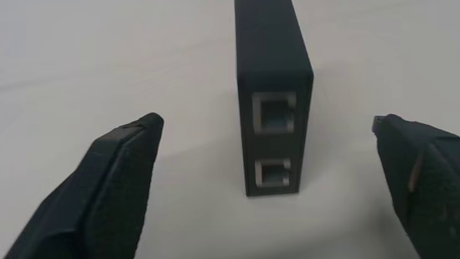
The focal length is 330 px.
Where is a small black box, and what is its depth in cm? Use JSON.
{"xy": [271, 64], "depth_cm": 8.7}
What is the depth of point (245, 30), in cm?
10.1
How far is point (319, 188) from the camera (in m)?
0.112
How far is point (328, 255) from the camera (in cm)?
9.5
